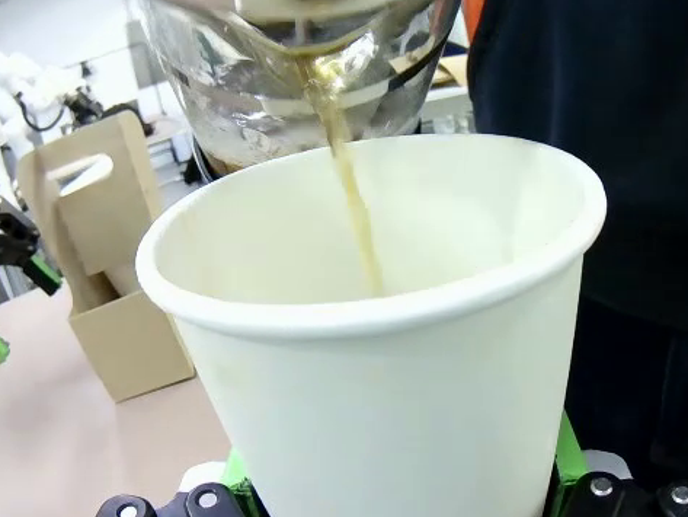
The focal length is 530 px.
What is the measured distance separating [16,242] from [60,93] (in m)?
1.803

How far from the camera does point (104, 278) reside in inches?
20.21

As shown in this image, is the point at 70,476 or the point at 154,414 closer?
the point at 70,476

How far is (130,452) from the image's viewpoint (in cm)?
37.5

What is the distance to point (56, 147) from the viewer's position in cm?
42.4

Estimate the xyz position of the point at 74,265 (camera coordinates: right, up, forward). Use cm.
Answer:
(-25.5, -0.5, 45.9)

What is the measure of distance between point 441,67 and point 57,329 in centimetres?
147.8

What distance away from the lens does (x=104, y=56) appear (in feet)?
17.432

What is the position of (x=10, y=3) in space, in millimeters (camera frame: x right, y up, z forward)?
(-3760, 2843, 4627)

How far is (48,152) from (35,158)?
0.014 meters

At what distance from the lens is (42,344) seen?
57.5 centimetres

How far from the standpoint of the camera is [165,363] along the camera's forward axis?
0.438 meters

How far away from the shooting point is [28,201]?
0.401 metres

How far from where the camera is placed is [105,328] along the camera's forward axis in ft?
1.337

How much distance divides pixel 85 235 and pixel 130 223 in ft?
0.152

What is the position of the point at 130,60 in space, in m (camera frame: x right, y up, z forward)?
(-2.461, 2.254, 5.459)

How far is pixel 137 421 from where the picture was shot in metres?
0.409

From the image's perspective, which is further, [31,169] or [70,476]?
[31,169]

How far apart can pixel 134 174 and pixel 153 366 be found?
0.568 ft

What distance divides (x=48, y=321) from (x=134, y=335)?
304mm
